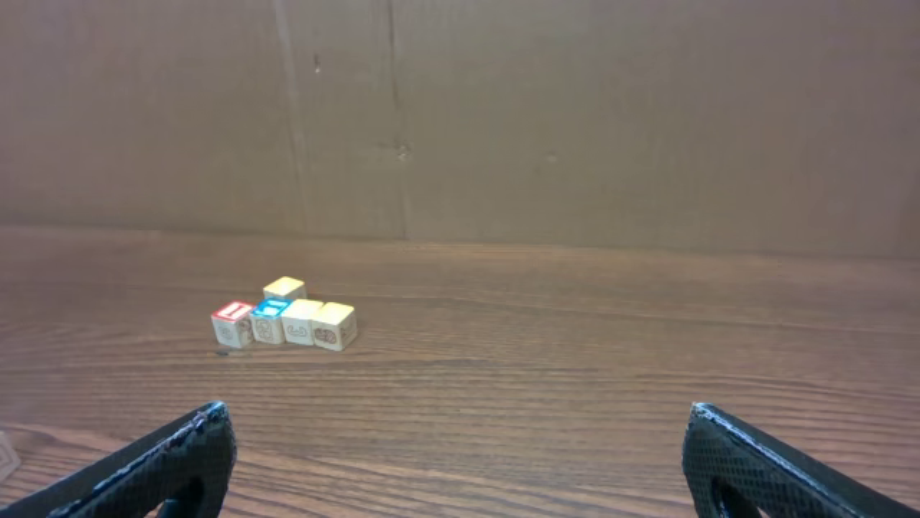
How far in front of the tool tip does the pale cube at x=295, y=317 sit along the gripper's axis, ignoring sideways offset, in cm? 29.0 centimeters
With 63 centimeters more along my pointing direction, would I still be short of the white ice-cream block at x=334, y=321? nope
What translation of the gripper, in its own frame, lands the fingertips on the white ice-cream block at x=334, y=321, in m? left by 0.111 meters / down by 0.155 meters / forward by 0.283 meters
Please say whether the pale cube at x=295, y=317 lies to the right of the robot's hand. nope
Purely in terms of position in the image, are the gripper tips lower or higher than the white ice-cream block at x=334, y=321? lower
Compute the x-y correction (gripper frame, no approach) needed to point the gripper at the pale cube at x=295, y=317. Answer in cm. left by 14.8 centimeters / down by 15.5 centimeters
